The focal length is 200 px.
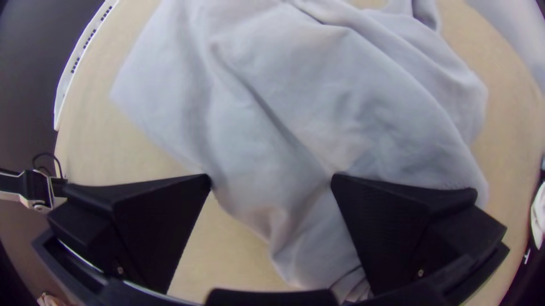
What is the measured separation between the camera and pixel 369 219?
68 mm

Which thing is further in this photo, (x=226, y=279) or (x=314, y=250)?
(x=226, y=279)

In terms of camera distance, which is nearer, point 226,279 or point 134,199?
point 134,199

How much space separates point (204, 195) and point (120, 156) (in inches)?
7.07

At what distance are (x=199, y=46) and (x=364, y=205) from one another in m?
0.127

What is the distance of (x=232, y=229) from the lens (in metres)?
0.140

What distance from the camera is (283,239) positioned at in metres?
0.110

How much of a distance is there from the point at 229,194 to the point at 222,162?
0.78 inches

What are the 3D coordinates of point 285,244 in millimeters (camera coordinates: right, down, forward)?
(8, 74, 110)

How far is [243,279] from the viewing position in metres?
0.129

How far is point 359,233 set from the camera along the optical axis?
0.075 m

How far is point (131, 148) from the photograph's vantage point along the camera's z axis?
185 mm

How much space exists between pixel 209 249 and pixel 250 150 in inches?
4.34

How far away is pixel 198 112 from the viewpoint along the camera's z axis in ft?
0.357

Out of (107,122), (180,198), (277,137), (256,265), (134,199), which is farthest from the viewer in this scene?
(107,122)

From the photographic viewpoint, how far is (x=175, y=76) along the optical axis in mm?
112

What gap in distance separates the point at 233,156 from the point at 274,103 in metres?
0.036

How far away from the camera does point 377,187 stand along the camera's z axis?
0.214 ft

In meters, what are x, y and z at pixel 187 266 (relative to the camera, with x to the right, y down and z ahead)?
(-0.084, 0.134, 0.142)

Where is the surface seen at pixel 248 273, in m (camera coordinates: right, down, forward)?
(-0.020, 0.119, 0.129)

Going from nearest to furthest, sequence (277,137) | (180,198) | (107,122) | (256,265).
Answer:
(180,198)
(277,137)
(256,265)
(107,122)

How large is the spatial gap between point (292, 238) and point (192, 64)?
0.127 metres

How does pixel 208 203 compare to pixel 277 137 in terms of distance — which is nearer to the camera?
pixel 277 137
